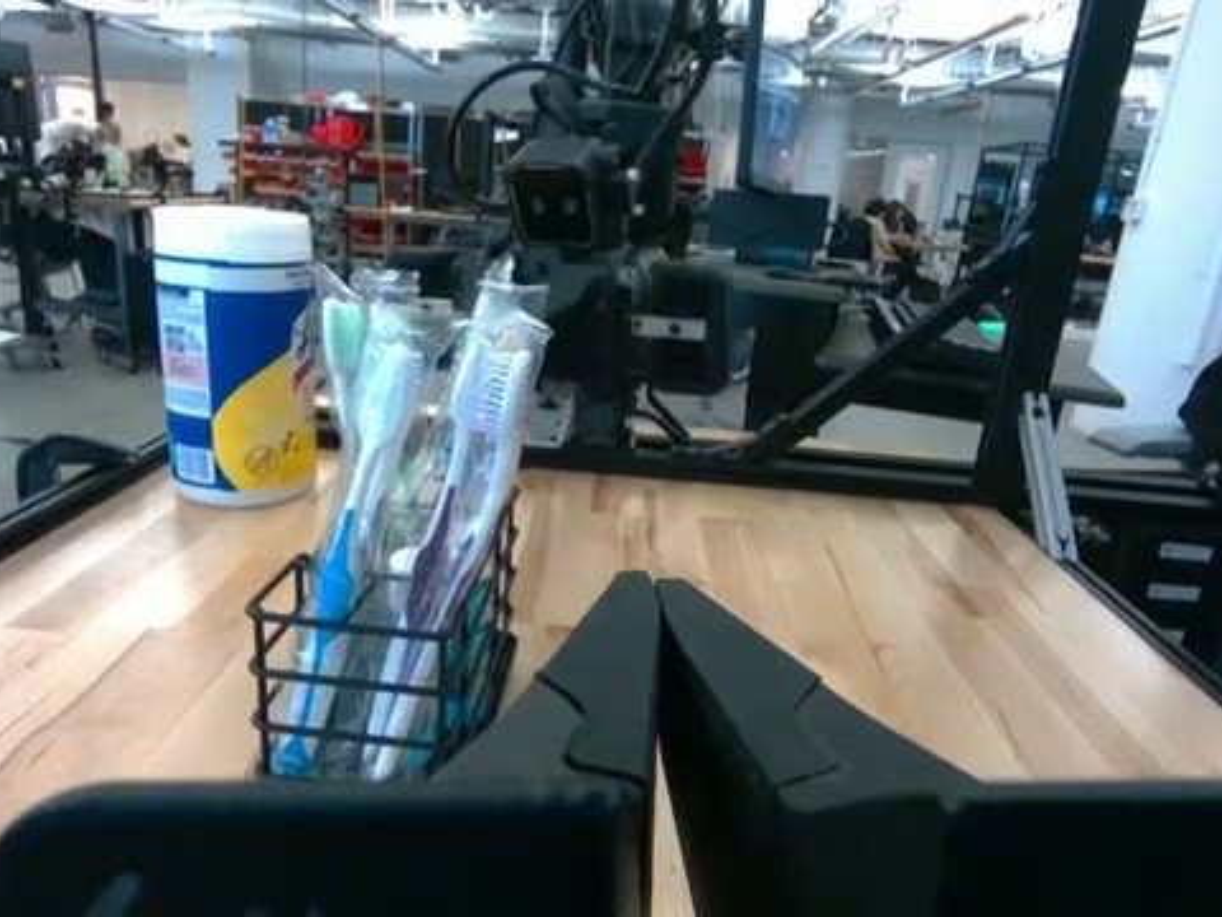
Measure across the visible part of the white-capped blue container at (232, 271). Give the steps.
Real span ≈ 23.4 cm
Opposite edges: (231, 208), (239, 506)
Apparent span = √((239 - 231)² + (506 - 208)²) = 298 px
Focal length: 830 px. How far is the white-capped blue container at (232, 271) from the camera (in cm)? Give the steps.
Depth = focal length × real span / apparent span = 830 × 23.4 / 298 = 65.2 cm
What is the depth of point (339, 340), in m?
0.356
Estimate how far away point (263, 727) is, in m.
0.318
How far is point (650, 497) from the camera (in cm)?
77.4
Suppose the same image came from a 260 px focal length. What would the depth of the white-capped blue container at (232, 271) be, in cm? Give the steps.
Depth = focal length × real span / apparent span = 260 × 23.4 / 298 = 20.4 cm
